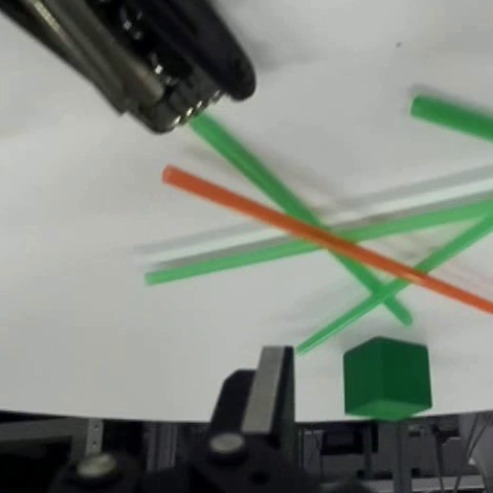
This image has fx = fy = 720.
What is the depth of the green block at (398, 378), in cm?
54.6
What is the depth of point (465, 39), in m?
0.250
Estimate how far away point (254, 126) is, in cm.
29.3
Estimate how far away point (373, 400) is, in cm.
52.3
